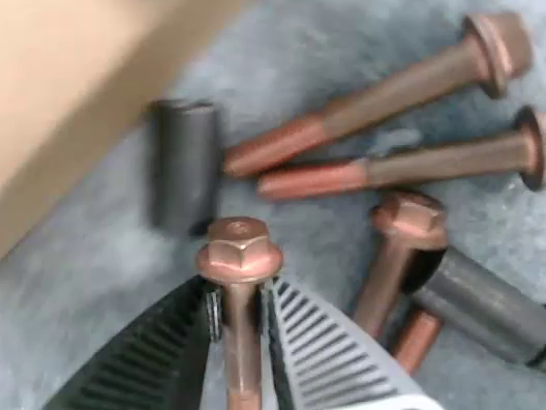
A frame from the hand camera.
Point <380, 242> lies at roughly 0.129 metres from the camera.
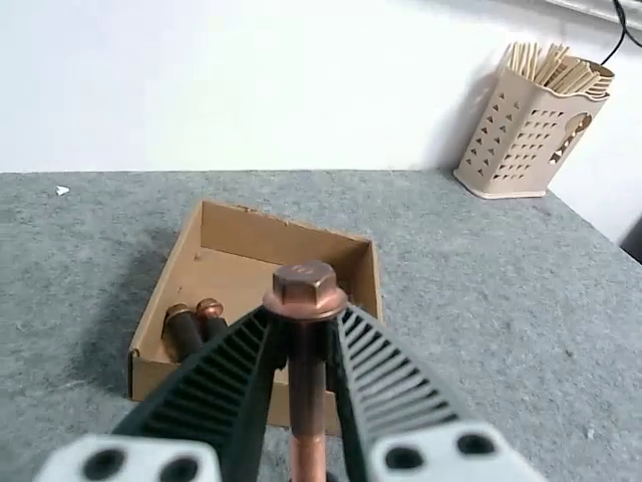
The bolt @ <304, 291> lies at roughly 0.116 metres from the camera.
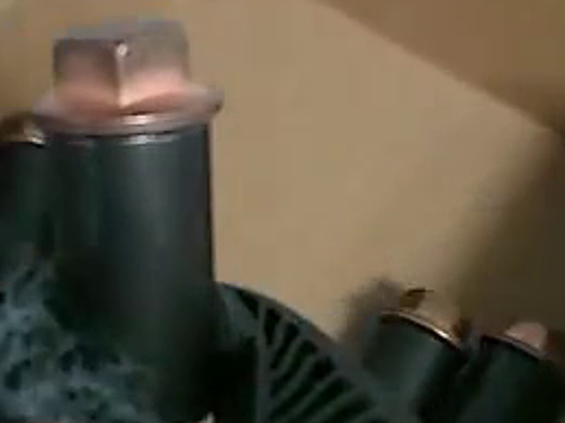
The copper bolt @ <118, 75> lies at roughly 0.100 metres from the camera.
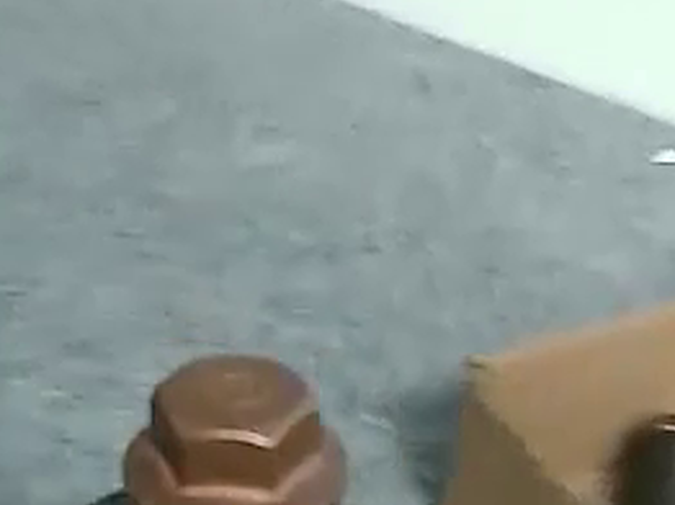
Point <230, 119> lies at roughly 0.443 metres from the camera.
